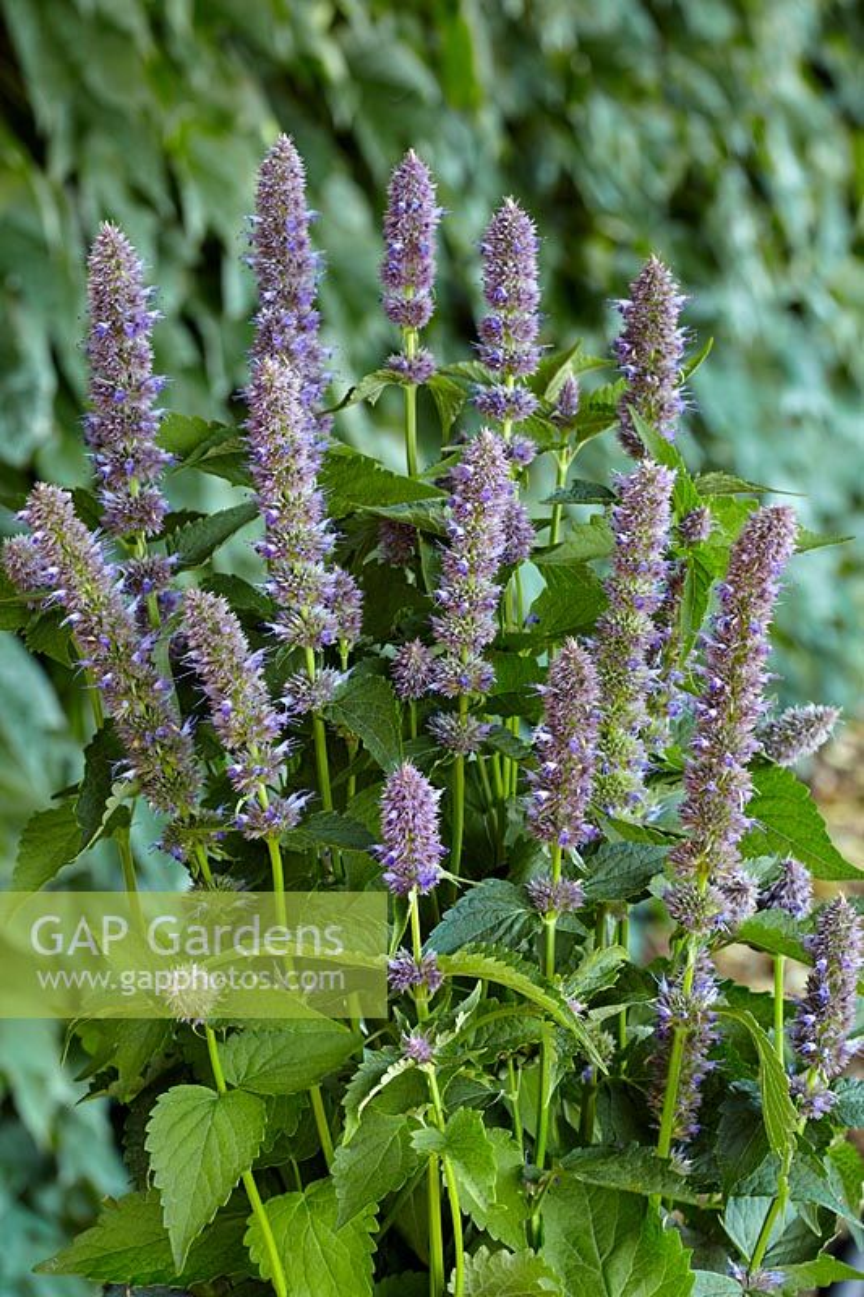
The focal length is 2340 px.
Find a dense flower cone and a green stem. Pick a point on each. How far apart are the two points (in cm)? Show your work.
Dense flower cone: at (728, 727), depth ≈ 65.0 cm
Green stem: at (675, 1065), depth ≈ 69.4 cm
Difference in the image plane ≈ 10.3 cm
Depth difference = 69.4 - 65.0 = 4.4 cm
Distance = sqrt(difference in the image plane^2 + depth difference^2) = sqrt(10.3^2 + 4.4^2) = 11.2 cm
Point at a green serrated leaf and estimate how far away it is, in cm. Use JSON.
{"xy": [149, 1247], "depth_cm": 72.6}
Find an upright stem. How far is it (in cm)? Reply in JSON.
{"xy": [545, 1038], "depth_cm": 68.0}
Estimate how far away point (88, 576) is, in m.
0.672
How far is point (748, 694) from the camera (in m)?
0.650
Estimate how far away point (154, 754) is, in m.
0.679
